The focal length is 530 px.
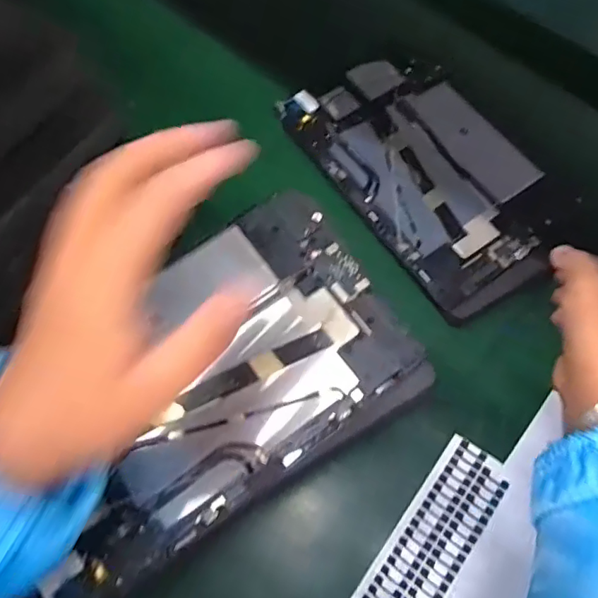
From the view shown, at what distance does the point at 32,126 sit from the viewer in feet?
0.93

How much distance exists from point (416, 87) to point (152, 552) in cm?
41.6

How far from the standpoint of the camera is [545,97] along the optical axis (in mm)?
579

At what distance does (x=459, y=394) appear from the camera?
38.1 centimetres

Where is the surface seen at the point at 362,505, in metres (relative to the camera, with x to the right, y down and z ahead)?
(0.049, 0.159, 0.404)

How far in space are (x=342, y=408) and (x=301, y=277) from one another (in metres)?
0.09

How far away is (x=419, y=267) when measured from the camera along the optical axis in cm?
40.5

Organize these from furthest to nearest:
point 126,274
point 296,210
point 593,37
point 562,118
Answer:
point 593,37 > point 562,118 > point 296,210 > point 126,274

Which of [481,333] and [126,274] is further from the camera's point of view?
[481,333]

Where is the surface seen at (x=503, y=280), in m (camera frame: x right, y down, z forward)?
(0.157, -0.014, 0.395)

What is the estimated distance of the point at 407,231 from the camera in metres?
0.42

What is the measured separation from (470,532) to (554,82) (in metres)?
0.49

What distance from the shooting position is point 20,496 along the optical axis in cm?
19.0

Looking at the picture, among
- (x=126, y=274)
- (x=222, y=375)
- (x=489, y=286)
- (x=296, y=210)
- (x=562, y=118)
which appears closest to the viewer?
(x=126, y=274)

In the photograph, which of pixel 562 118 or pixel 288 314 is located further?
pixel 562 118

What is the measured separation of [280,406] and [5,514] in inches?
5.87

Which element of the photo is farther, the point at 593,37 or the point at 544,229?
the point at 593,37

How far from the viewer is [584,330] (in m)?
0.28

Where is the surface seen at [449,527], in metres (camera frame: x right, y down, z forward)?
(0.100, 0.151, 0.345)

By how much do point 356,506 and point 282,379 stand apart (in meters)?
0.15

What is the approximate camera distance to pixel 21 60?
0.25 meters

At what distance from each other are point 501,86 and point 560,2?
30.59 inches

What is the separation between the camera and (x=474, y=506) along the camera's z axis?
0.35 metres
